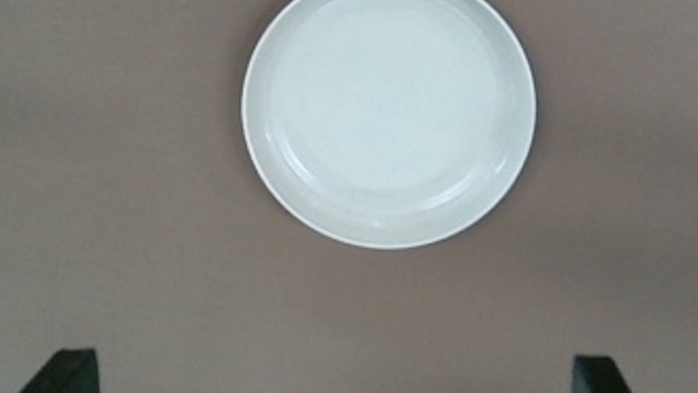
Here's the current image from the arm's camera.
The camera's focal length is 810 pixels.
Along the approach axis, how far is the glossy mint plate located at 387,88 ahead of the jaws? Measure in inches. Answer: about 15.7 inches
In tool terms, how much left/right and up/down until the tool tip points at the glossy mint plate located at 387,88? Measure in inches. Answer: right by 0.3 inches, then up by 0.3 inches
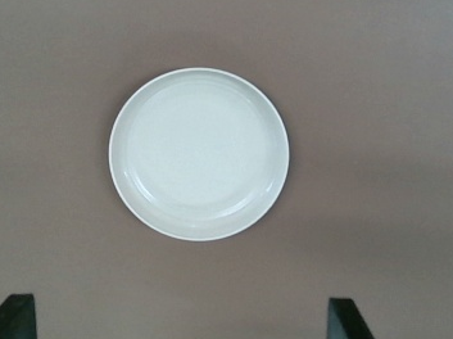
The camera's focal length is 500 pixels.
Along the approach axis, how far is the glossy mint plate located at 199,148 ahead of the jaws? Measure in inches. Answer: about 15.9 inches
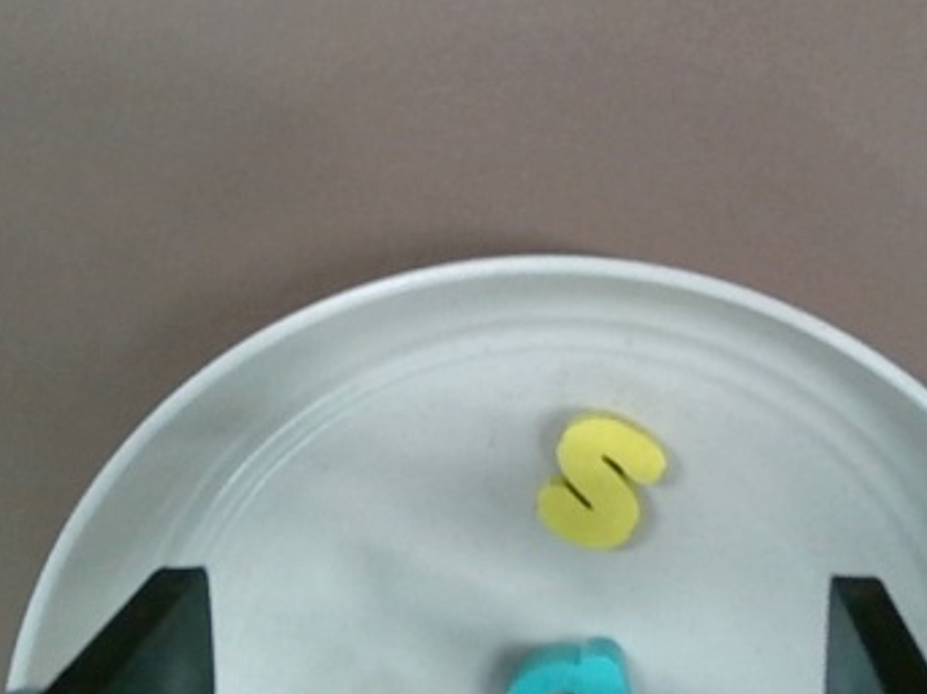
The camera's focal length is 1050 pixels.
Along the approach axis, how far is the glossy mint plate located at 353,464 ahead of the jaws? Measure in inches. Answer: about 1.4 inches
